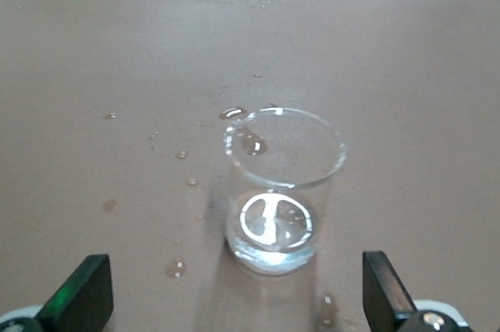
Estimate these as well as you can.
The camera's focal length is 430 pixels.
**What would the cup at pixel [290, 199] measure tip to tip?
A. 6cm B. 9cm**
B. 9cm

